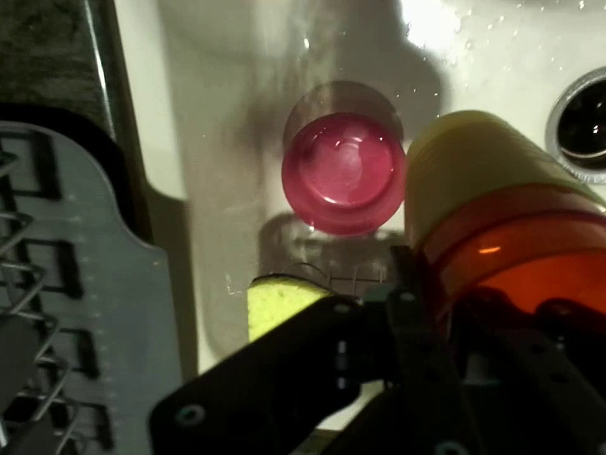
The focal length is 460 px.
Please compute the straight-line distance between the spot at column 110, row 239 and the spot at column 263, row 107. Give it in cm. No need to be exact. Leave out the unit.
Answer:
23
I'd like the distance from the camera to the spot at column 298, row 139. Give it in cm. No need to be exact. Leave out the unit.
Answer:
45
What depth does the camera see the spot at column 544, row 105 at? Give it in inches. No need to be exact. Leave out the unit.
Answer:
17
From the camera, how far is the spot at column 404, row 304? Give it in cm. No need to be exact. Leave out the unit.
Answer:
12
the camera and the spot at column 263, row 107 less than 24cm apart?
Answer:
nope
